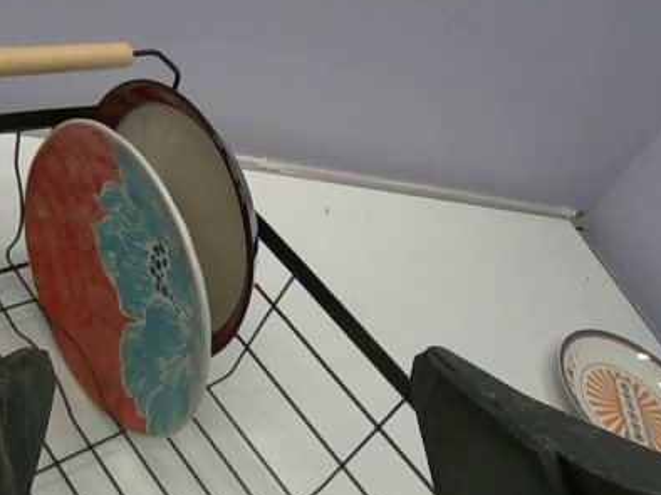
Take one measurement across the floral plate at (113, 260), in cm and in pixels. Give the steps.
Physical span ≈ 20.8 cm
Edges: (70, 120), (164, 435)
Span in pixels = √((164 - 70)² + (435 - 120)²) = 329 px
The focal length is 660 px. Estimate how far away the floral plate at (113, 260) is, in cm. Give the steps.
Depth = focal length · physical span / span in pixels = 660 · 20.8 / 329 = 41.7 cm
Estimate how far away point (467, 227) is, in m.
0.865
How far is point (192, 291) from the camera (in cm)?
36.4
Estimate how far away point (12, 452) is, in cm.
12.6
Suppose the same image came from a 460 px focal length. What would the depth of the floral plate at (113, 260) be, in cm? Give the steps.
Depth = focal length · physical span / span in pixels = 460 · 20.8 / 329 = 29.1 cm
